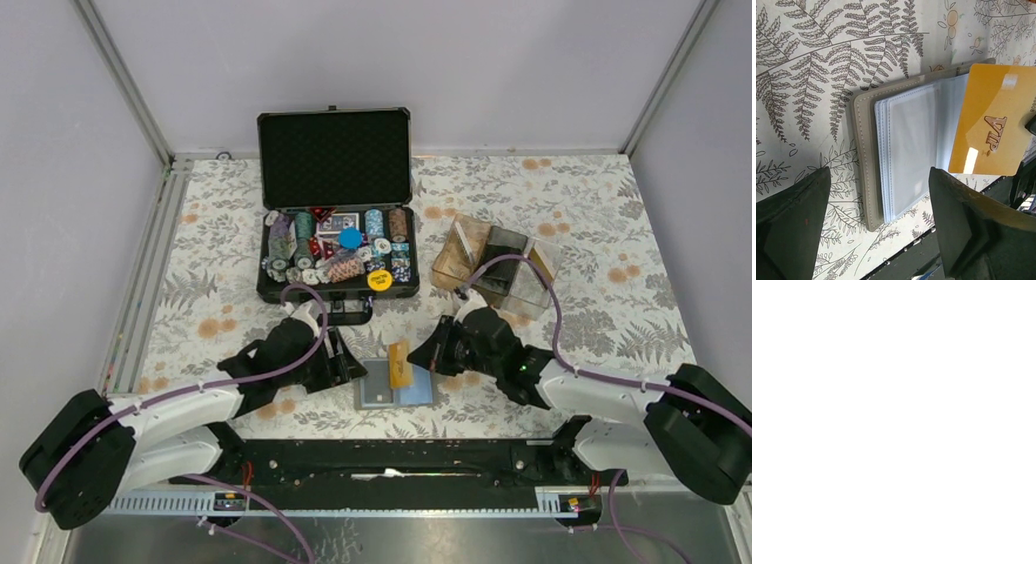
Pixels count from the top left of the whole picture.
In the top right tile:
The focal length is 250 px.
**Is the holder at (910, 146) further left than the gripper is?**
no

**How long is a straight line from the fingertips to the card at (1000, 119)? Measure in inches. Tell me briefly.**
Measured from the fingertips, the card at (1000, 119) is 3.6 inches away.

**Along the gripper's pointing direction, would the holder at (910, 146) lie beyond a 0.7 inches advance?**
yes

